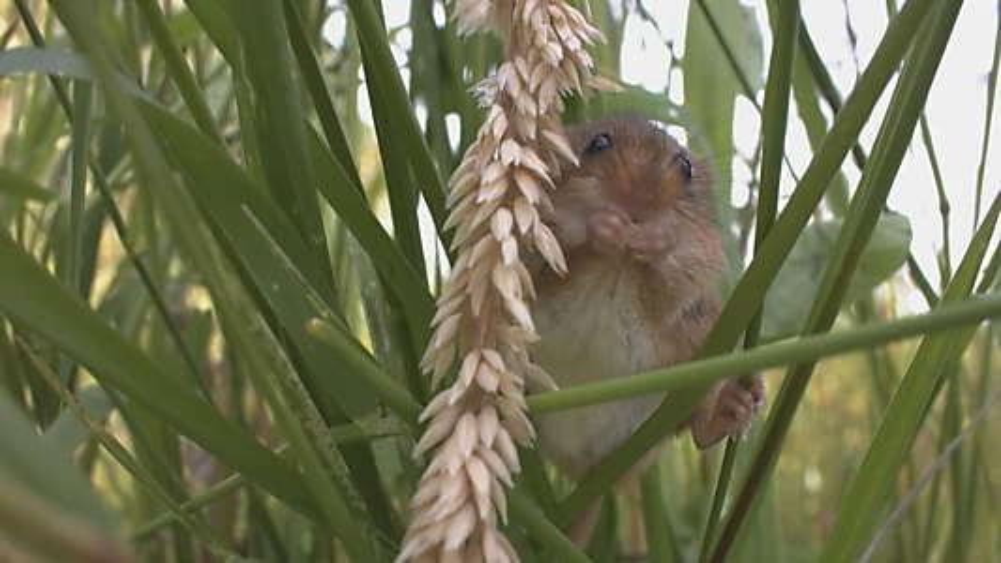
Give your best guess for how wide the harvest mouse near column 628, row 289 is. 0.9 inches.
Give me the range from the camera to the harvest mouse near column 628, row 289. 7.3 inches.
